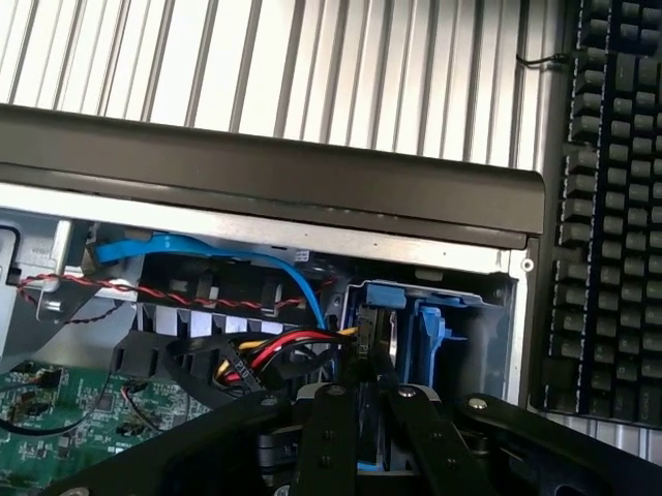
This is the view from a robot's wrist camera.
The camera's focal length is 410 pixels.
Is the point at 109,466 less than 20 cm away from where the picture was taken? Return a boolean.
True
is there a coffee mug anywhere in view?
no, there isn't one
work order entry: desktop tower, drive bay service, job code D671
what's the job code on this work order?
the job code is D671.
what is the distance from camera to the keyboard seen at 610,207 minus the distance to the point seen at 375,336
Around 13 cm
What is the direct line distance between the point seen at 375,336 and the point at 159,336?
Around 13 cm
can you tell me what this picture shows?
a black gripper is reaching into an open computer case with cables and a circuit board inside, on a ridged metal surface next to a keyboard.
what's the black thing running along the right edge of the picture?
a keyboard
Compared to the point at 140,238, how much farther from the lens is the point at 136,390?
Around 13 cm
